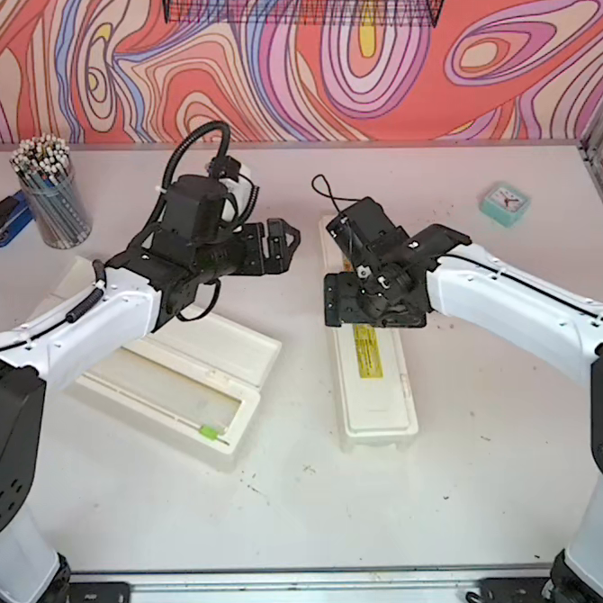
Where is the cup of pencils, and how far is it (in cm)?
(44, 164), 95.3 cm
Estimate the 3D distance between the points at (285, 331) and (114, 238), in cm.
32.3
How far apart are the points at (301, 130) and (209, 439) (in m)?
0.64
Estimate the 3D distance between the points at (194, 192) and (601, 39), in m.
0.81
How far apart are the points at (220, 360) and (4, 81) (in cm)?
63.9
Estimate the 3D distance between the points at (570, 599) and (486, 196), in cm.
62.9
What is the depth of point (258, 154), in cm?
125.5
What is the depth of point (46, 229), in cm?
104.9
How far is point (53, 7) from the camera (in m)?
1.05
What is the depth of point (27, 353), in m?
0.50
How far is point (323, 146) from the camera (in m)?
1.26
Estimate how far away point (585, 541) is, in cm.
62.3
